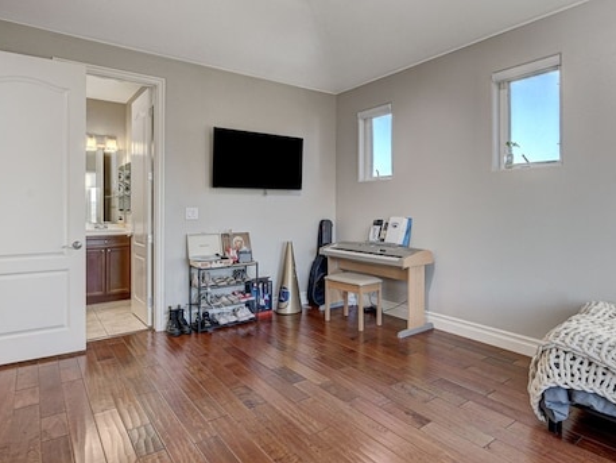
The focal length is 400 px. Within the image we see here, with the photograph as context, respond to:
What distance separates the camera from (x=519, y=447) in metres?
2.02

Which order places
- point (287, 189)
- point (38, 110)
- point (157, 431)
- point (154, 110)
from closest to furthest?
1. point (157, 431)
2. point (38, 110)
3. point (154, 110)
4. point (287, 189)

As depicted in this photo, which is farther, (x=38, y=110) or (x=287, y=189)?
(x=287, y=189)

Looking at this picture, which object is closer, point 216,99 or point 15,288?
point 15,288

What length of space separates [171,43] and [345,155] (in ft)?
7.55

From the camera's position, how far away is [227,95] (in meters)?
4.45

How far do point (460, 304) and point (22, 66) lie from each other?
163 inches

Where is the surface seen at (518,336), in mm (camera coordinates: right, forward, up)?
(1762, 3248, -877)

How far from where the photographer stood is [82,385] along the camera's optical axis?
3.00 m

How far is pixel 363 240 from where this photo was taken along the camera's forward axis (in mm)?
4833

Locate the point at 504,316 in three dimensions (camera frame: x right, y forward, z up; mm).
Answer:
(1701, 3352, -729)

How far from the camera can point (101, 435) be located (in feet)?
7.70

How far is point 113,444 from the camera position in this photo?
2248mm

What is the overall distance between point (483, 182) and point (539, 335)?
4.42 feet

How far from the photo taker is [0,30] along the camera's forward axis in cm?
341

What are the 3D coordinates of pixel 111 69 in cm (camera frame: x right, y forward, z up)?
(-177, 383, 148)

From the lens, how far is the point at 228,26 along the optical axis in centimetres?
339

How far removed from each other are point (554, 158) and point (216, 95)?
11.0 feet

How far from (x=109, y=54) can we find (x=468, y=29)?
3203mm

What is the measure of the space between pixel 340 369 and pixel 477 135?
2.33 meters

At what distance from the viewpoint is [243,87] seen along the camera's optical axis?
14.9ft

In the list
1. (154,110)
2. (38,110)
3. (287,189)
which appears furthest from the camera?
(287,189)

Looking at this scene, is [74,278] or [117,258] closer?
[74,278]
